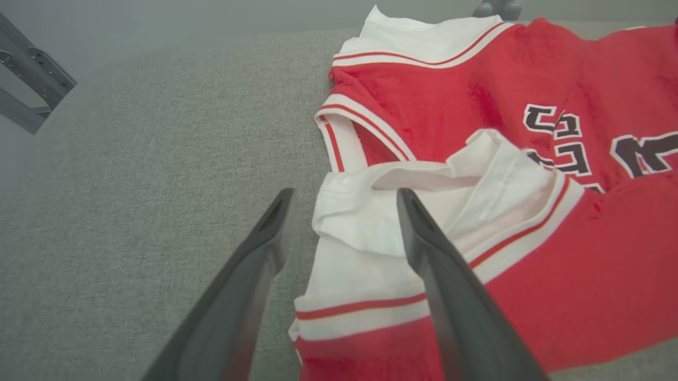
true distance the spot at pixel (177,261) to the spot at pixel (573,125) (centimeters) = 28.2
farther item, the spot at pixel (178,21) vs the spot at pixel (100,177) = spot at pixel (178,21)
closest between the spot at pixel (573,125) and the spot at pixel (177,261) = spot at pixel (177,261)
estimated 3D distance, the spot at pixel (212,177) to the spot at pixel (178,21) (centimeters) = 53.1
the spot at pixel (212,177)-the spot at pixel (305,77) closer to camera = spot at pixel (212,177)
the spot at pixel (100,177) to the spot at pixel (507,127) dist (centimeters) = 28.7
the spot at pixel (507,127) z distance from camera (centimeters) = 16.4
